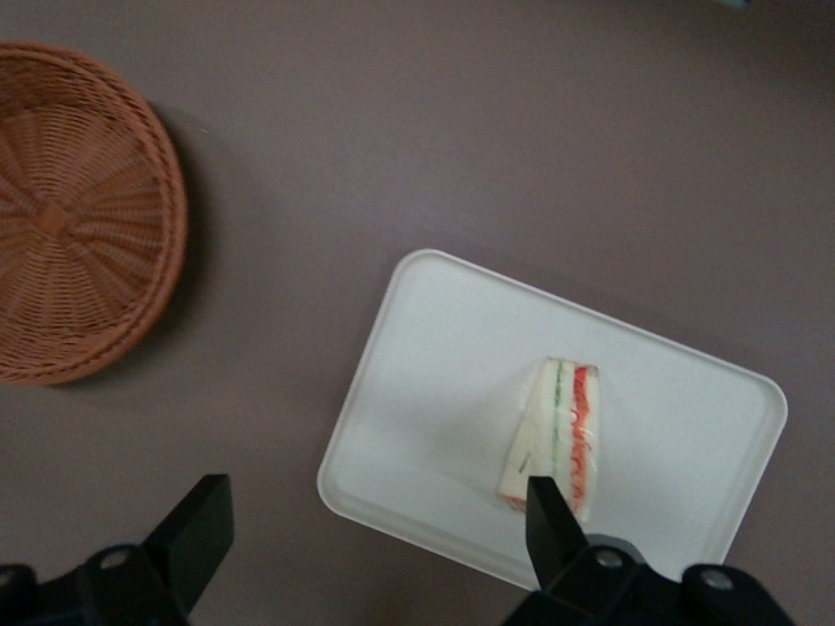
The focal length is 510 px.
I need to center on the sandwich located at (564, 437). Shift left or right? right
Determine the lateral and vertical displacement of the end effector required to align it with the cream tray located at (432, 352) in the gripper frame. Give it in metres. right by 0.024 m, then down by 0.030 m
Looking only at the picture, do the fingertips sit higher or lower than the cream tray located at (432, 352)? lower
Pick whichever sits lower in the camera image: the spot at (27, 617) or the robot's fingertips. the spot at (27, 617)
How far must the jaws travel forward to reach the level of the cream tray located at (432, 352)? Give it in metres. 0.307 m
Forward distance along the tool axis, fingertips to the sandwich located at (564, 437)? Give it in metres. 0.285 m
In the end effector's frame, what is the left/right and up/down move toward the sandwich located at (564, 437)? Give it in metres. right by 0.145 m, then down by 0.104 m
